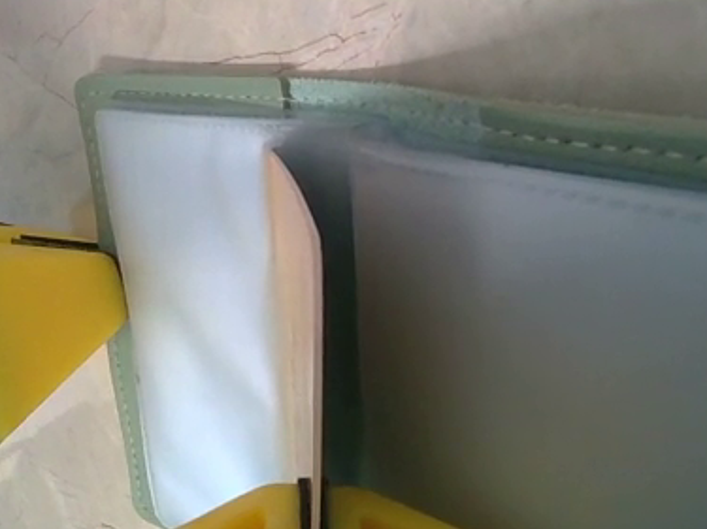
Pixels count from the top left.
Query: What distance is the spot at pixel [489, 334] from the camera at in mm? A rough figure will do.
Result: 92 mm.
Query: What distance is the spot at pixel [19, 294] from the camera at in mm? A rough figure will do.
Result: 131 mm.
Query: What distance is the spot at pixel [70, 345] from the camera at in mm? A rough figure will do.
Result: 140 mm.
